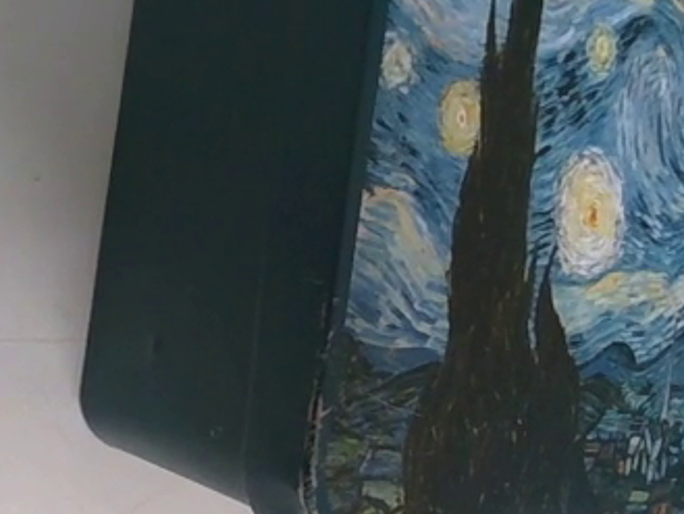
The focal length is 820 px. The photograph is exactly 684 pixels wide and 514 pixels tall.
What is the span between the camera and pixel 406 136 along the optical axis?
120mm

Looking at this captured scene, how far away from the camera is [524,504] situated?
0.477 feet

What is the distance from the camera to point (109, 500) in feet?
0.556

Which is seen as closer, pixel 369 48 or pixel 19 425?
pixel 369 48

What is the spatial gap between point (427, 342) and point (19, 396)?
3.29 inches

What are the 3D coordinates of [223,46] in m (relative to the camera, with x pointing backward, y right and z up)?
(-0.141, -0.020, 0.036)

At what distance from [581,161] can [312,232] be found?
0.196 feet

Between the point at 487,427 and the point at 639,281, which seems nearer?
the point at 487,427

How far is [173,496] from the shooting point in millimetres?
181

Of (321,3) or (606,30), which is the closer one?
(321,3)

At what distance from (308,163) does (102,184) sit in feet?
0.217

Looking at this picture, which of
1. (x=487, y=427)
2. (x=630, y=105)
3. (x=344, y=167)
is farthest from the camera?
(x=630, y=105)

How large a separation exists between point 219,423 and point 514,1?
81 millimetres

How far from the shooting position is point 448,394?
0.129m

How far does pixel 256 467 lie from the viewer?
0.117 m

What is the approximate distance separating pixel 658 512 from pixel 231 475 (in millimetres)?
105

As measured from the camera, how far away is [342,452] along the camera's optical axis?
0.114 metres

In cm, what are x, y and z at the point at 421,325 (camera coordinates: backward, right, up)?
(-12.5, 1.2, -1.0)

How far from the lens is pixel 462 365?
0.132 m

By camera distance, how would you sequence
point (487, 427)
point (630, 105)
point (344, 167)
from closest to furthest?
point (344, 167) < point (487, 427) < point (630, 105)

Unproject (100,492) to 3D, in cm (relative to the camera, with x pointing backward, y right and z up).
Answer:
(-16.8, -5.2, -5.1)

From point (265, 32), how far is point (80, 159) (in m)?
0.054

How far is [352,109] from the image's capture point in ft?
0.377
